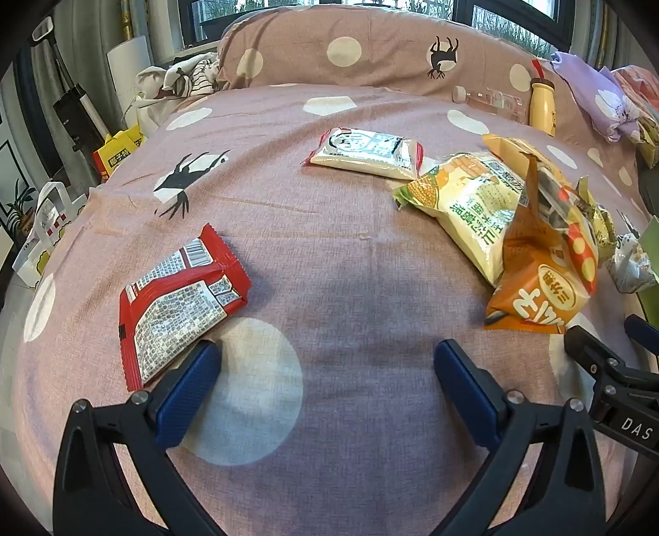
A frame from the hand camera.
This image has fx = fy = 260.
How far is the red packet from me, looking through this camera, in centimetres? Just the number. 10.4
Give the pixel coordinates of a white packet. <366, 152>
